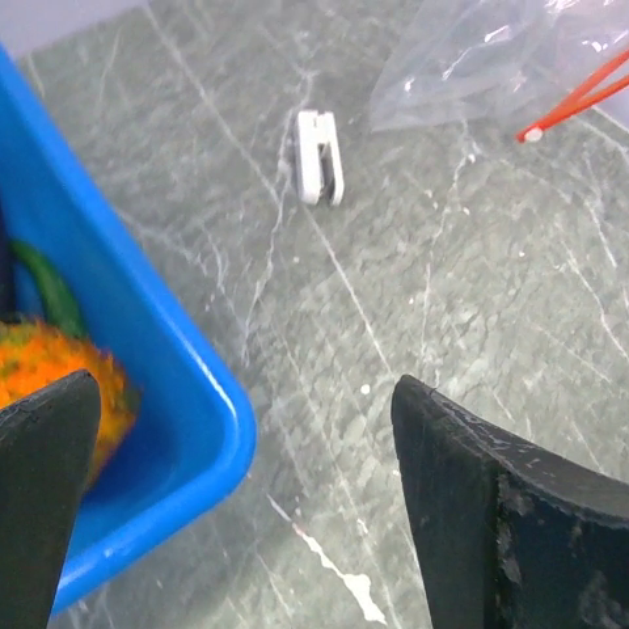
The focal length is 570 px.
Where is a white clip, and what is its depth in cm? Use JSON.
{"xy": [317, 153], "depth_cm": 53.0}
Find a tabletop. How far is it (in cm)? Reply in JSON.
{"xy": [524, 302], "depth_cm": 51.9}
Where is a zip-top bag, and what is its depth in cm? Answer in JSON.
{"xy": [498, 59], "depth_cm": 68.3}
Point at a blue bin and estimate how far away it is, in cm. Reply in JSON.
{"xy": [150, 480], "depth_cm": 39.7}
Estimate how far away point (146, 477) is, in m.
0.397
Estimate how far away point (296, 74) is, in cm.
62.0
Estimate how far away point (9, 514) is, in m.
0.100
